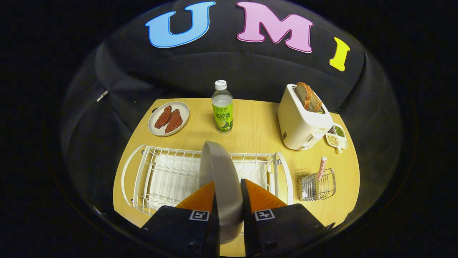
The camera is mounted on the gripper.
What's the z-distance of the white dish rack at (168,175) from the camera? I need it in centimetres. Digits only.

31.7

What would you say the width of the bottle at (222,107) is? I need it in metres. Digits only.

0.056

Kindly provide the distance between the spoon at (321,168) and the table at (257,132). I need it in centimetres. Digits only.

27.1

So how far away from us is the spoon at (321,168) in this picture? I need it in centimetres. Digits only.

20.9

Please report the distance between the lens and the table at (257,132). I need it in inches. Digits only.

16.9

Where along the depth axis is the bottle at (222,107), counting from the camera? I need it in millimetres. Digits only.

313

